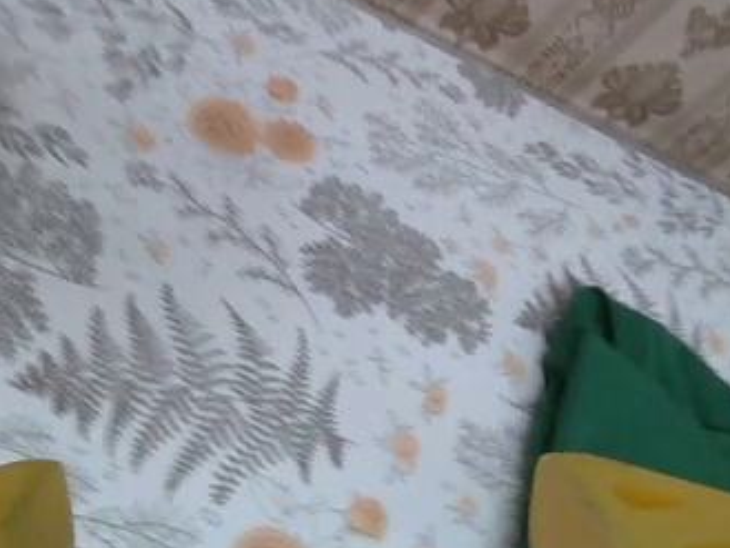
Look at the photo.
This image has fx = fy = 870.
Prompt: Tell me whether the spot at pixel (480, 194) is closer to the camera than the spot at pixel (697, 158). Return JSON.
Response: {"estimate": true}

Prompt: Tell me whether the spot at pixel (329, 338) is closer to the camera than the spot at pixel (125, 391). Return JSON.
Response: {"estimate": false}

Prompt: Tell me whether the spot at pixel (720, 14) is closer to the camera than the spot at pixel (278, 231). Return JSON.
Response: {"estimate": false}

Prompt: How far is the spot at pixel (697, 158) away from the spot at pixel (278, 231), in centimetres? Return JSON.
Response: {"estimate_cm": 41.6}

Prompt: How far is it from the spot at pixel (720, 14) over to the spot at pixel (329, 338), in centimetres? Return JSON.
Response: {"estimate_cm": 37.5}

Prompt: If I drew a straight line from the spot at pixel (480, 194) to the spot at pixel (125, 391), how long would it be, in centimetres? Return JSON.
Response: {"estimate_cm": 27.4}

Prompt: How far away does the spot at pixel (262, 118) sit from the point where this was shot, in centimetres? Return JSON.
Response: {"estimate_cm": 50.0}

